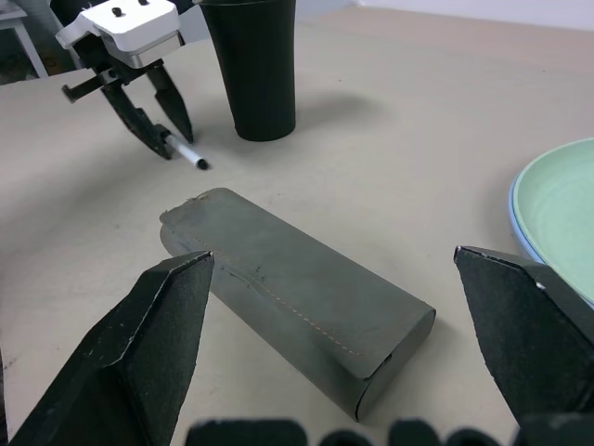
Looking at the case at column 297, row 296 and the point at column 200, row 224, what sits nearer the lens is the case at column 297, row 296.
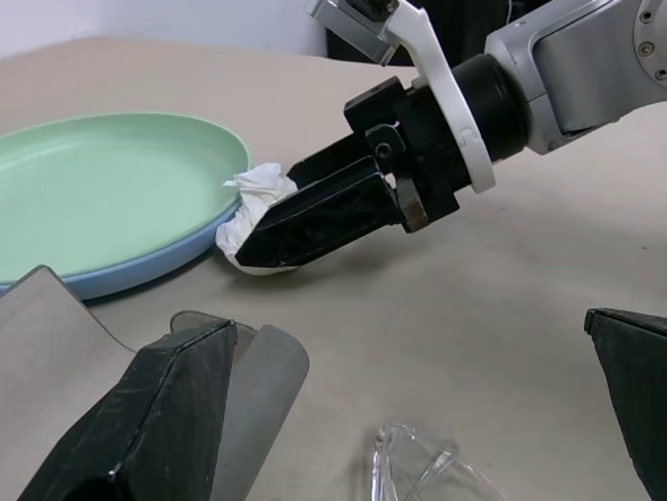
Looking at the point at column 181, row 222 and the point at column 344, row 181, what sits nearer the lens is the point at column 344, row 181.
